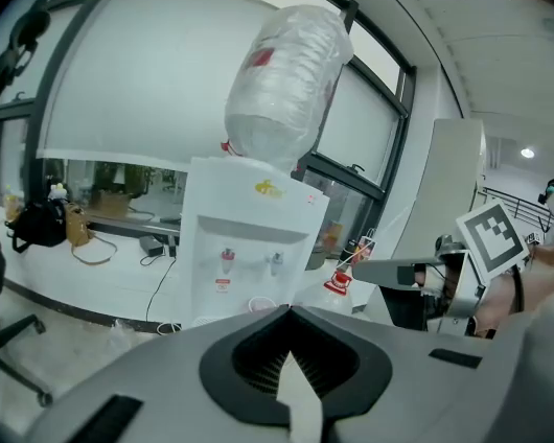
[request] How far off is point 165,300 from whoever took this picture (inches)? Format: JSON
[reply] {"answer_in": 21.7}
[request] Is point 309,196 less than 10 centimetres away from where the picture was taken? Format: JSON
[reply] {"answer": false}
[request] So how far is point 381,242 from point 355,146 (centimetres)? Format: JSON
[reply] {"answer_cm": 81.9}
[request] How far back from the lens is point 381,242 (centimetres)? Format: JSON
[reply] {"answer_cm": 119.0}
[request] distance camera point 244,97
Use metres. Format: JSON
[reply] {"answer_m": 0.290}
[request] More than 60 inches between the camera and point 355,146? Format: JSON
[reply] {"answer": false}
